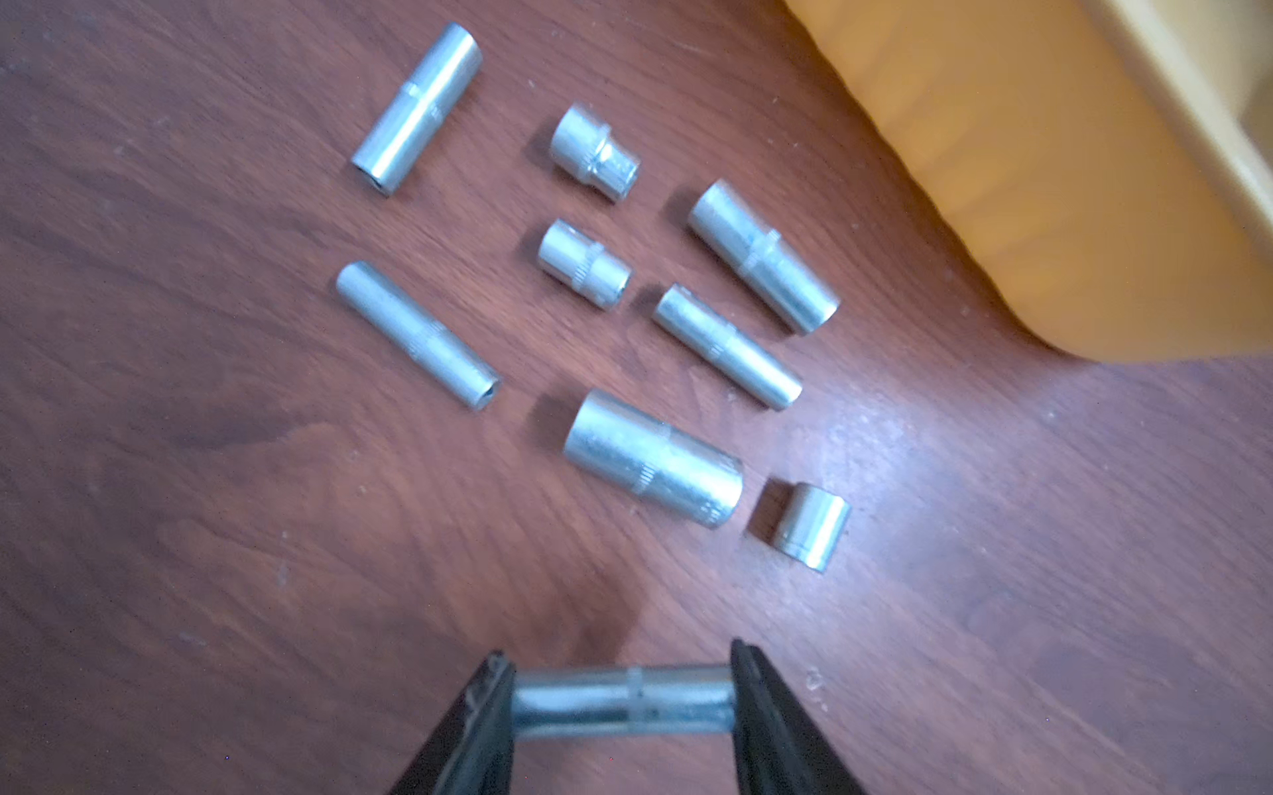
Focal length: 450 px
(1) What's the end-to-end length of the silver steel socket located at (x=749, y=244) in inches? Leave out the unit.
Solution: 1.9
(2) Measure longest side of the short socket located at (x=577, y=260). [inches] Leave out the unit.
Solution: 1.0
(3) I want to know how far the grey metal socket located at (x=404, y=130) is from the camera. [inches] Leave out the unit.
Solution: 4.7
